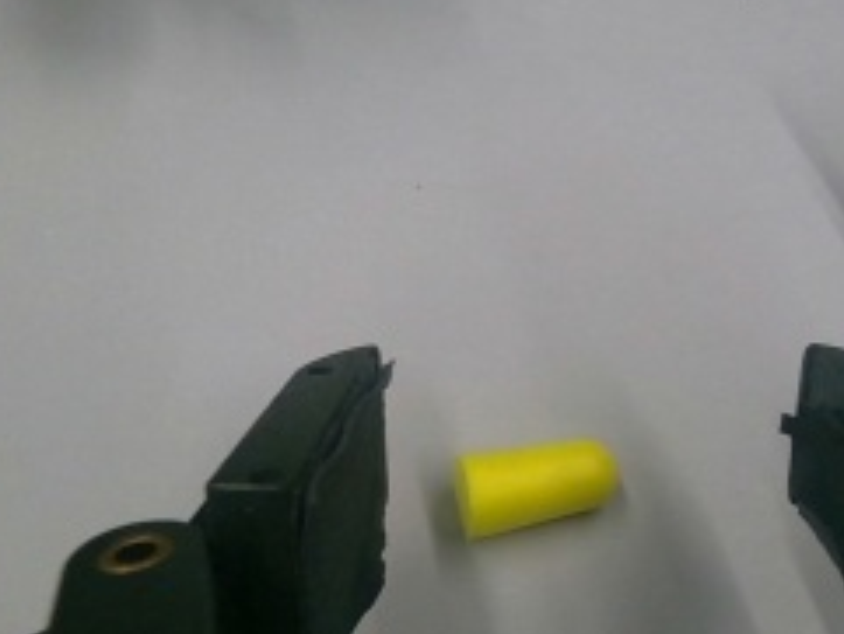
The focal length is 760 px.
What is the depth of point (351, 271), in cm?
14.3
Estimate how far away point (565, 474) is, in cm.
11.2
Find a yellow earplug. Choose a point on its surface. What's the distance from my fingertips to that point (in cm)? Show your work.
Where the fingertips would meet: at (584, 394), depth: about 11.2 cm
Yellow earplug: at (527, 485), depth: about 11.1 cm
Forward = object depth - fingertip depth = 11.1 - 11.2 = -0.1 cm
Right of the fingertips: about -0.8 cm
Down from the fingertips: about 1.3 cm
Distance = sqrt(forward^2 + right^2 + down^2) = sqrt((-0.1)^2 + (-0.8)^2 + 1.3^2) = 1.5 cm
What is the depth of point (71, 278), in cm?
13.7
